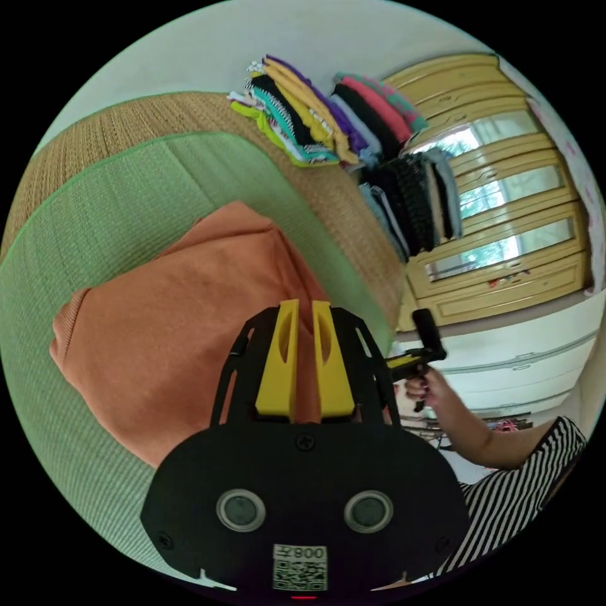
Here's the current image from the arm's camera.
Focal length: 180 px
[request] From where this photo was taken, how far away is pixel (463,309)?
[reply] approximately 151.3 cm
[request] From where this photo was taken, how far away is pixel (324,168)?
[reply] approximately 66.0 cm
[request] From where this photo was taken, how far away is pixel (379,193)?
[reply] approximately 81.0 cm
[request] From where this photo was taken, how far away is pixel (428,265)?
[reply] approximately 141.7 cm
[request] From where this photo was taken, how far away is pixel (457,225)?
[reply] approximately 70.4 cm
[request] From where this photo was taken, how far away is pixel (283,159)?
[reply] approximately 52.6 cm
